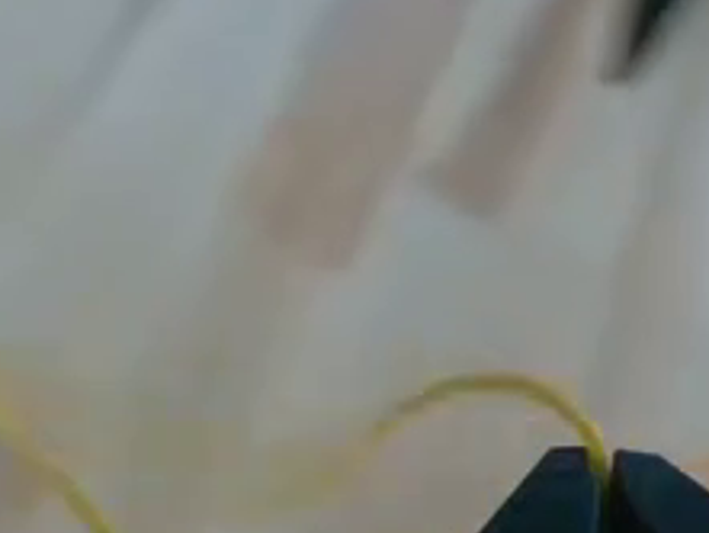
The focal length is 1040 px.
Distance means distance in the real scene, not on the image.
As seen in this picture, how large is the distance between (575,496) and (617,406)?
27.8cm

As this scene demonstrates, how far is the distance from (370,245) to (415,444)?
64mm

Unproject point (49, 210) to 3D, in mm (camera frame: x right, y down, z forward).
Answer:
(-78, -14, 290)

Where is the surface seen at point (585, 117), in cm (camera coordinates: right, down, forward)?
(9.0, -5.8, 40.1)

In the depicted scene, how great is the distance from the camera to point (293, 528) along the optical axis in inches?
11.36

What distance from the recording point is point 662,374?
372mm

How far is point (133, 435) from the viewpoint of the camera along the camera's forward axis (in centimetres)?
27.8

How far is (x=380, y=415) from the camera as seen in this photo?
12.33 inches

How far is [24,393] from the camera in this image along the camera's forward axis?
10.63 inches

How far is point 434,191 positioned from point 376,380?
0.236 feet

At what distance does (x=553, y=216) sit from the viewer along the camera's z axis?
1.228ft

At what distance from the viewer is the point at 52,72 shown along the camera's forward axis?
0.998 feet

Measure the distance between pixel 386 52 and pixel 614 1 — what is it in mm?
126

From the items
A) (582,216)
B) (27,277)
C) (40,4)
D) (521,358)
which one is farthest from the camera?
(582,216)

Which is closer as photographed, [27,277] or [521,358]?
[27,277]

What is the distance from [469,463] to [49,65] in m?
0.165

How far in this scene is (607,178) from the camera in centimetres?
39.6

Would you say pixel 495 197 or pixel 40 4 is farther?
pixel 495 197

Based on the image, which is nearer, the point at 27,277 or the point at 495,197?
the point at 27,277

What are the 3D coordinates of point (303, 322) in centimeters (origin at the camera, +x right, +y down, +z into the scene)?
(-1.4, 1.7, 31.2)

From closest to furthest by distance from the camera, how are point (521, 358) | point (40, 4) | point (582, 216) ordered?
point (40, 4) → point (521, 358) → point (582, 216)

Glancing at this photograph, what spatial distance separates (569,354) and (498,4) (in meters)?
0.138

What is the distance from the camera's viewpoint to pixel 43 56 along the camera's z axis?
0.305 m
